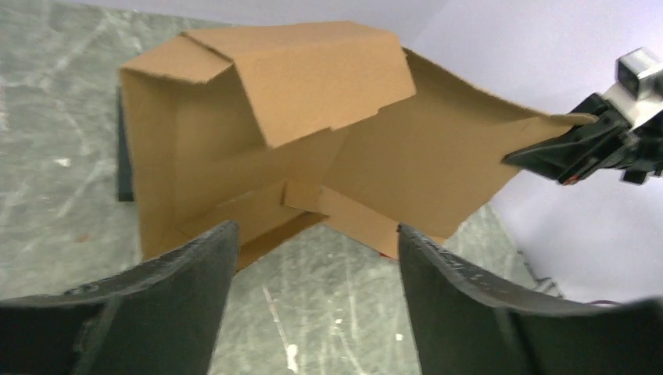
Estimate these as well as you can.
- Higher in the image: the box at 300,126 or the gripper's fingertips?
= the box at 300,126
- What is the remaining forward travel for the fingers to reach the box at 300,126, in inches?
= 3.9
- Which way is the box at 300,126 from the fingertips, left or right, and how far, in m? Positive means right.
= -0.016
